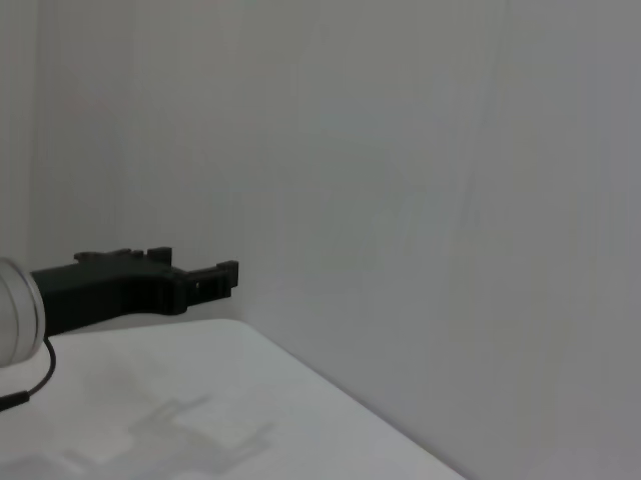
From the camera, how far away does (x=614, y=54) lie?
389 millimetres

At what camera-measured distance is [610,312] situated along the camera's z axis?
39.5 cm

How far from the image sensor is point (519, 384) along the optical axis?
0.45 metres

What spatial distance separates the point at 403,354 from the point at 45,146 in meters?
0.81

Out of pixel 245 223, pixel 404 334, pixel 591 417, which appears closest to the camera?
pixel 591 417

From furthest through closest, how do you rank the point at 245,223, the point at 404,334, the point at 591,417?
the point at 245,223 → the point at 404,334 → the point at 591,417

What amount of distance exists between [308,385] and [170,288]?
24.6 cm

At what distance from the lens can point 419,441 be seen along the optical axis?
52.2 cm

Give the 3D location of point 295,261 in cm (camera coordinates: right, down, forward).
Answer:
(-3.3, 2.1, 64.2)

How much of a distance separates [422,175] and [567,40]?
0.15 m

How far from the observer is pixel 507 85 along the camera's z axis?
447 millimetres

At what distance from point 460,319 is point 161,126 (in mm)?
530

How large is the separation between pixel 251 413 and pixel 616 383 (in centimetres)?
27.9

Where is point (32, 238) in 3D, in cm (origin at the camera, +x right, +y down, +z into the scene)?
(-51.3, -0.5, 106.6)

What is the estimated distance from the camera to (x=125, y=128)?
914 mm

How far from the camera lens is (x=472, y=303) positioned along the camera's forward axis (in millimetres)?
477

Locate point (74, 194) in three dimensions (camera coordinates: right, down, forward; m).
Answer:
(-0.427, -0.080, 1.033)

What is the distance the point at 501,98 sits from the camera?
0.45m

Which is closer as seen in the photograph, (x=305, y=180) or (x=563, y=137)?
(x=563, y=137)

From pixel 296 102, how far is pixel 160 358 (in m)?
0.29

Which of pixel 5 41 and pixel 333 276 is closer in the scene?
pixel 333 276

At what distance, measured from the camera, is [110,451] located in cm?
42.8

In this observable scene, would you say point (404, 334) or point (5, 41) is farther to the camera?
point (5, 41)
